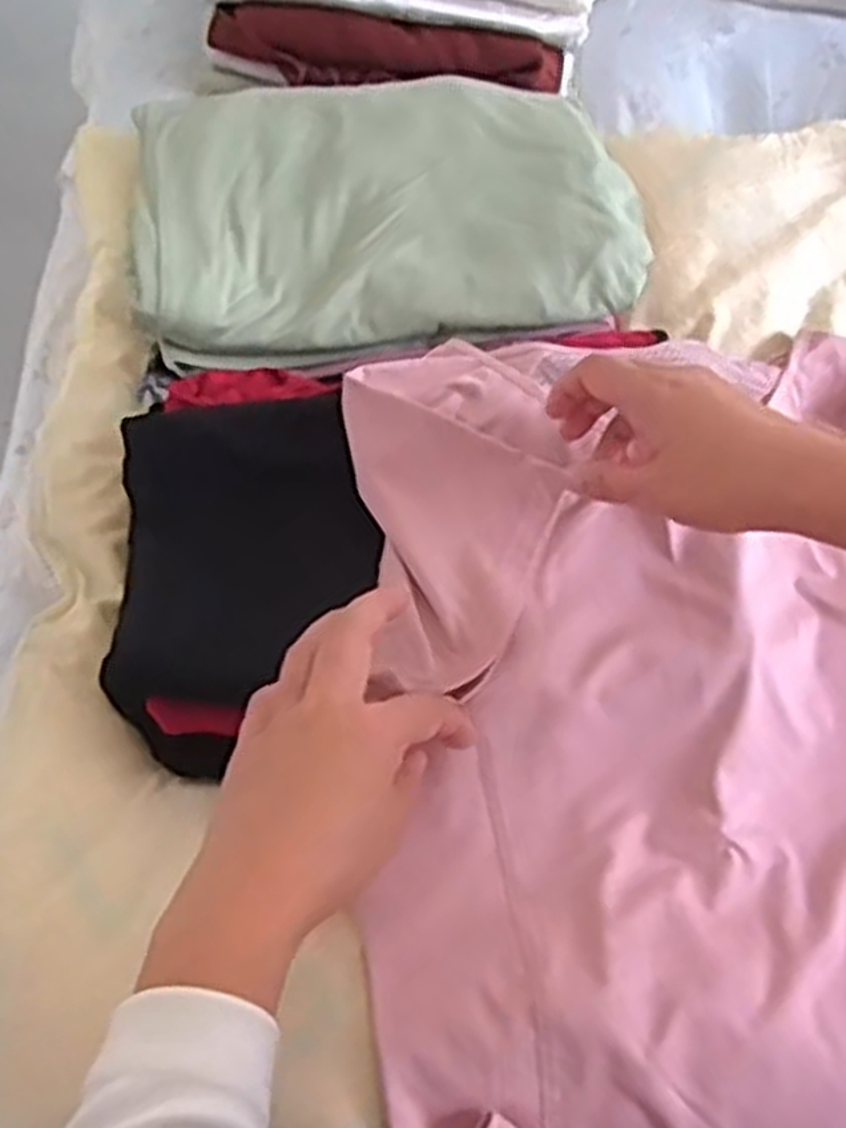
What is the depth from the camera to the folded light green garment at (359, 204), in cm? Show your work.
Edges: (132, 240), (642, 211)
Physical size across the view: about 30.8 cm
Size in the image = sqrt((642 - 132)^2 + (240 - 211)^2) = 511 px
Focal length: about 1050 px
Distance from the camera = focal length * physical size / size in the image = 1050 * 30.8 / 511 = 63.3 cm
